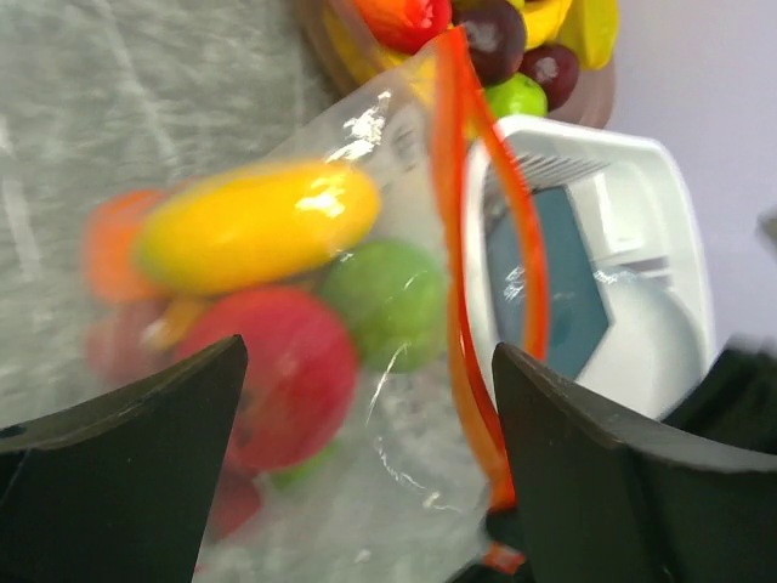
Reading the picture as a north-up map, is the red apple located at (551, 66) further south than the yellow fruit located at (244, 227)? Return JSON.
Answer:
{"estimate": "no"}
If the gripper drifted off the yellow fruit located at (244, 227) and ended up over the red apple, which way did it drift, right or left? Return JSON.
Answer:
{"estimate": "right"}
Suppose a toy car drives from the red apple straight to the photo's right side. Does it have to cross the middle of the photo? Return JSON.
Answer:
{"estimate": "no"}
